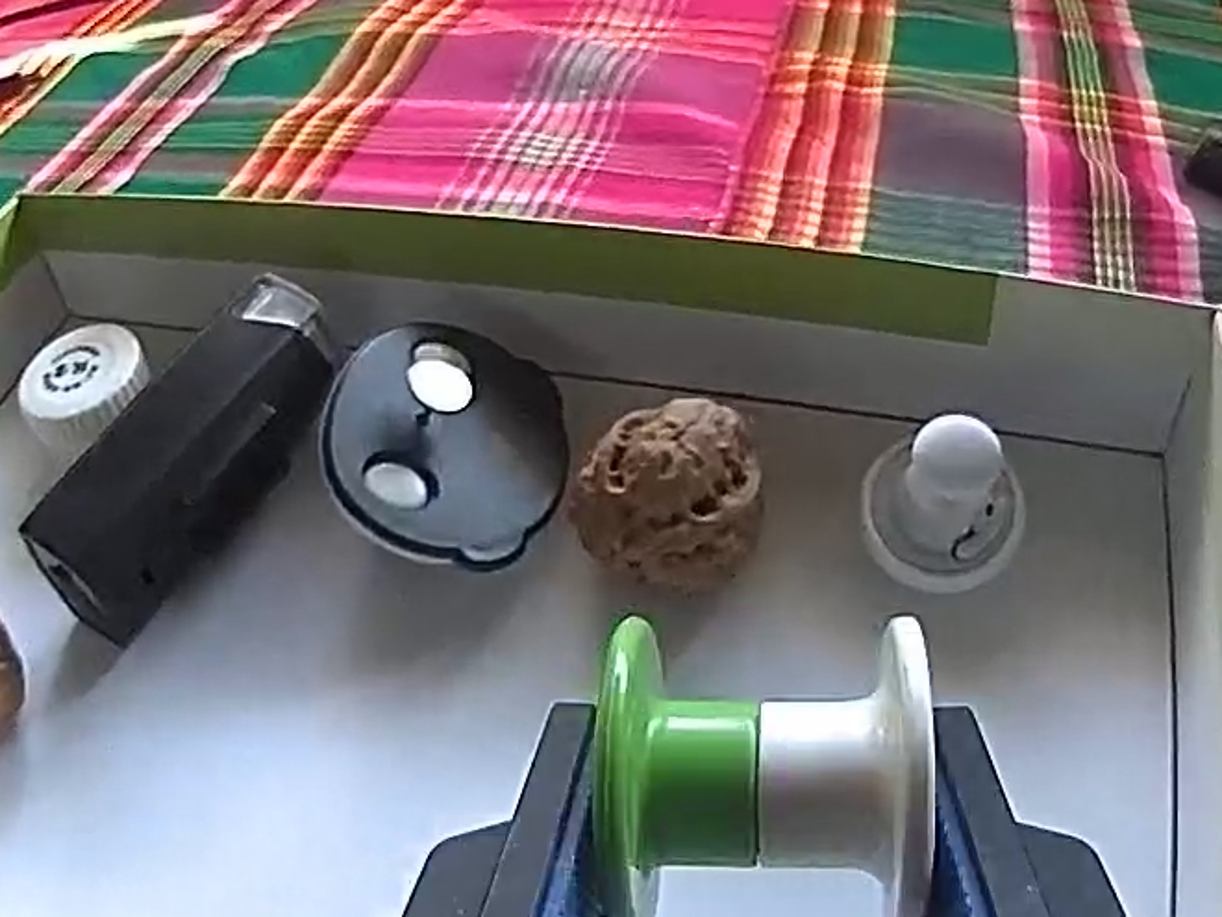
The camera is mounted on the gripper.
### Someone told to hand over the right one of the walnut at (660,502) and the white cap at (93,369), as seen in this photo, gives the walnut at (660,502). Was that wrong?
no

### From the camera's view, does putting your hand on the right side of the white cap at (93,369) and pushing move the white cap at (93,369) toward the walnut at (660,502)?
no

